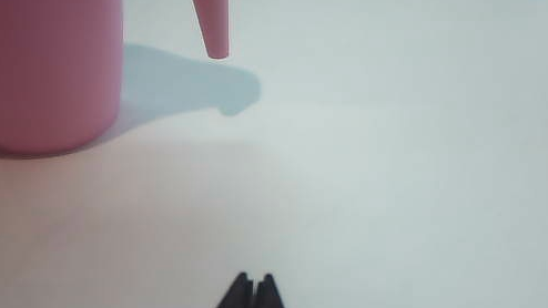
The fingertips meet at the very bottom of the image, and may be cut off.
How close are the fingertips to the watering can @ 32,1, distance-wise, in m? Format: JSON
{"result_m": 0.211}

